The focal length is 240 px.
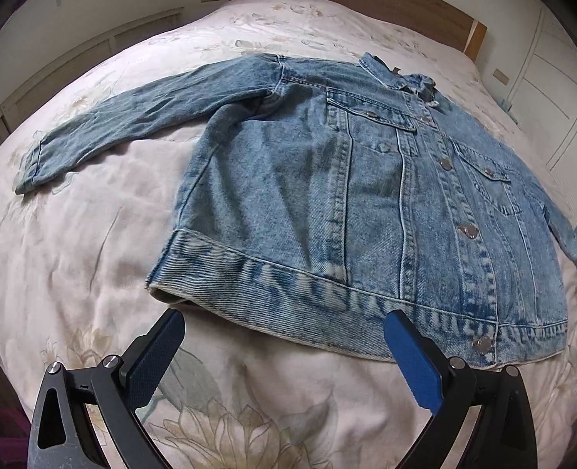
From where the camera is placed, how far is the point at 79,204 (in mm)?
161

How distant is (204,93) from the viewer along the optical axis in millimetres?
258

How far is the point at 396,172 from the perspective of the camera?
21.0 cm

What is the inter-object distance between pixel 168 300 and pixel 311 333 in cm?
8.4

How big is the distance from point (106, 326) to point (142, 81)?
39.5 centimetres

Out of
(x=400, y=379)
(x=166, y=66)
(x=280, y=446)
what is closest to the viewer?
(x=280, y=446)

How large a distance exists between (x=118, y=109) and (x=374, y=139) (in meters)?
0.334

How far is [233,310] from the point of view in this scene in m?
0.117

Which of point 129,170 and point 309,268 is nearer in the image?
point 309,268

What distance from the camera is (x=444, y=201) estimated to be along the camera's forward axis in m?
0.204

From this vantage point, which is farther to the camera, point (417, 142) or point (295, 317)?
point (417, 142)

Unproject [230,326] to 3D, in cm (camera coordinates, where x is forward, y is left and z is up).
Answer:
(12.9, 3.3, -5.3)

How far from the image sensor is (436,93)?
15.07 inches

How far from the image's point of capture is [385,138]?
0.793 feet

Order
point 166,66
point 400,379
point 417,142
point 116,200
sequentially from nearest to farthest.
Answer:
point 400,379, point 116,200, point 417,142, point 166,66

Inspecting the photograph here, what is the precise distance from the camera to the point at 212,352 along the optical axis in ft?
0.397

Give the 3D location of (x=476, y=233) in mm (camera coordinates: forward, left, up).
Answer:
(187, -191, 3)

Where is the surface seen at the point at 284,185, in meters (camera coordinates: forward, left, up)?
(0.181, 0.003, 0.037)

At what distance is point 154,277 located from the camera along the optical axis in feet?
0.364

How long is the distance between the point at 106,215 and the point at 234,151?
127 millimetres

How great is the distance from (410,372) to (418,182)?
19.1cm

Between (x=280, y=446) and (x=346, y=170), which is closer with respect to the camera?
(x=280, y=446)
